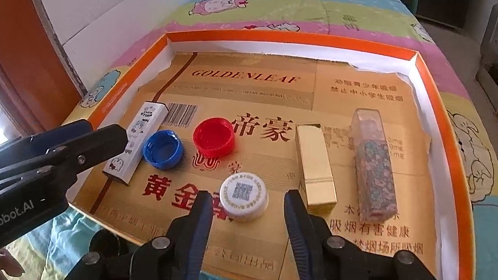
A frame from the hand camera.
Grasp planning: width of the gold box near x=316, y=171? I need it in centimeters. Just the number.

1.7

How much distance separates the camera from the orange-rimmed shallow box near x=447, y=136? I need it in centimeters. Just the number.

13.1

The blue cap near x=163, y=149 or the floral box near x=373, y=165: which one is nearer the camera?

floral box

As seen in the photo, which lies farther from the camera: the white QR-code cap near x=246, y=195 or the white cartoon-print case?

white cartoon-print case

